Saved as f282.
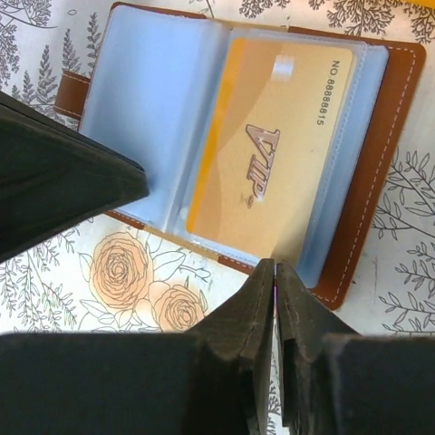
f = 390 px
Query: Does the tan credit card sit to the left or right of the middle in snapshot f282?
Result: right
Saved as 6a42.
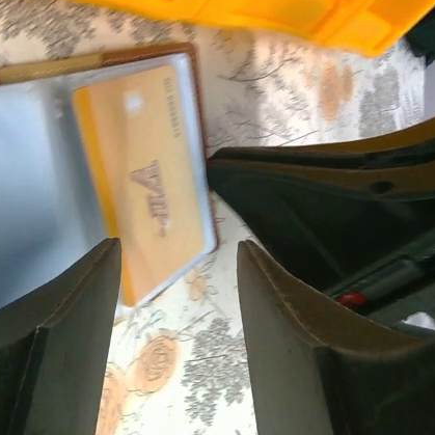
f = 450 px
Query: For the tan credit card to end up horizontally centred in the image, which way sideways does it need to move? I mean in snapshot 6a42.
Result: right
